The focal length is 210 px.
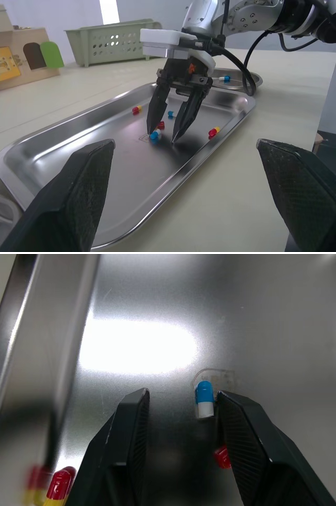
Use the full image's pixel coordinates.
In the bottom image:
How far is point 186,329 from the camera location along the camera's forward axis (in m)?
0.117

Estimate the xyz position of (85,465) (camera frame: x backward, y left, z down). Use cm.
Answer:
(-6.6, 2.7, 2.8)

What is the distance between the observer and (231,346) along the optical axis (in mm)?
117

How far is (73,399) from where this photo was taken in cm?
10.3

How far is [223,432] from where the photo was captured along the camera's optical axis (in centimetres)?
10.3

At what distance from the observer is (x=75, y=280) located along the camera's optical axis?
0.372ft

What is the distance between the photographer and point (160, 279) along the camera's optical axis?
12.3cm

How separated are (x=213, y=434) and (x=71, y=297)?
4.13 inches

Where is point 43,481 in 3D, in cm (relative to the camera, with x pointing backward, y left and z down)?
(-9.2, 5.7, 4.7)

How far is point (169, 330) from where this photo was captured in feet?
0.381

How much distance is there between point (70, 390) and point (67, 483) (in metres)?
0.043

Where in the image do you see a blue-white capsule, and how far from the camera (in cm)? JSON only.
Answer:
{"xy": [204, 398], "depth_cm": 10.4}

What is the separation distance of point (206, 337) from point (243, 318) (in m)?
0.027

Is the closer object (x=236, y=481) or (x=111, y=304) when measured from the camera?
(x=236, y=481)

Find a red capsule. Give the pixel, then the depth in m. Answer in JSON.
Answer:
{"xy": [221, 457], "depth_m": 0.098}

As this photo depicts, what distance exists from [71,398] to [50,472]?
35mm

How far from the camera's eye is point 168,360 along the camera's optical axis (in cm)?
11.2

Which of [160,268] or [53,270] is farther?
[160,268]
